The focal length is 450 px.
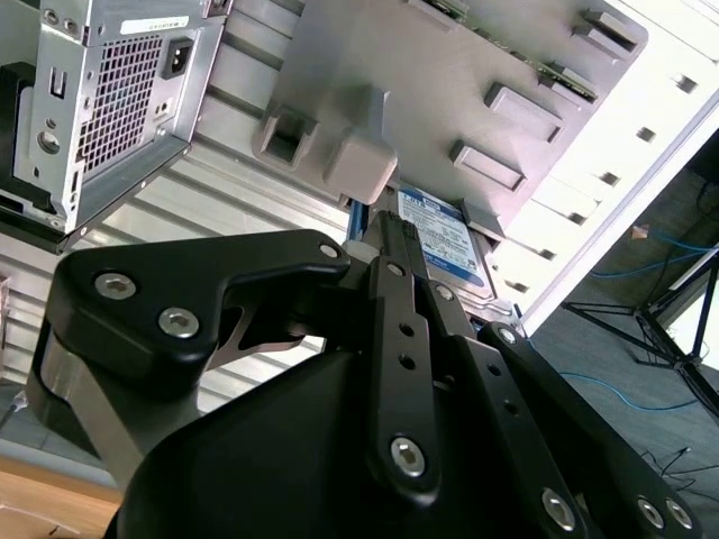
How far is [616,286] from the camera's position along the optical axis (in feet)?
4.40

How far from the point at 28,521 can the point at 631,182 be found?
118.3 cm

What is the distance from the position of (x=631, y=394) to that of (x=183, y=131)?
5.751 ft

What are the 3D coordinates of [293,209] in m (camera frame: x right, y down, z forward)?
(-0.055, -0.049, 0.382)

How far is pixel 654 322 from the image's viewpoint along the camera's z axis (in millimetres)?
1191

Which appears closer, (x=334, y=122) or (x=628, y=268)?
(x=334, y=122)

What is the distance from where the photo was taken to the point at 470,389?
0.289 ft

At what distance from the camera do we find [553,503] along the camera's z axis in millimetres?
65

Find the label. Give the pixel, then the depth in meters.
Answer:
[445,241], 0.293 meters

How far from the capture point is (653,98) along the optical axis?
0.32m

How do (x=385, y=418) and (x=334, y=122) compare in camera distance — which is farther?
(x=334, y=122)

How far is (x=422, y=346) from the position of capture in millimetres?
91

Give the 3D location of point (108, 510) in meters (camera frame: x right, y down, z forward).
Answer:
(-0.486, 0.475, 0.856)

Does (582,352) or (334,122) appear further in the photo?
(582,352)

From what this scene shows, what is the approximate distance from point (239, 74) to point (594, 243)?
323 millimetres

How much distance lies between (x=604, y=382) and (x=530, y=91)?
1534 mm

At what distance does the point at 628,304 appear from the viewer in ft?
4.48

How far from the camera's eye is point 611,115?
32.8cm
